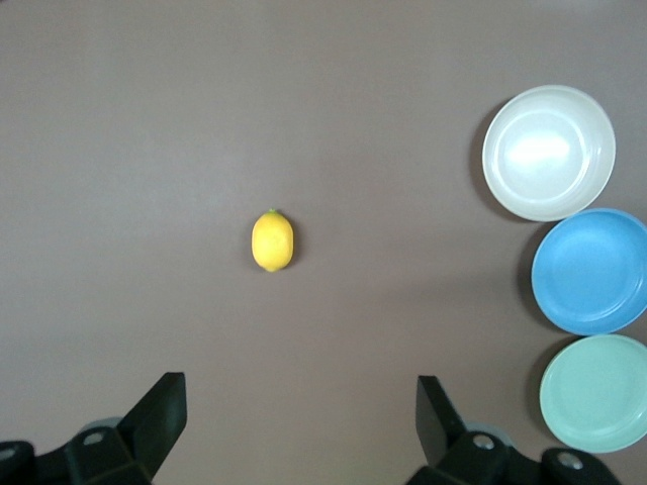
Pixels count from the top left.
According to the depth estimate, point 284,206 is 618 mm from the camera.
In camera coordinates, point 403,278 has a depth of 628 mm.
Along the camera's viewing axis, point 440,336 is 638 mm out.
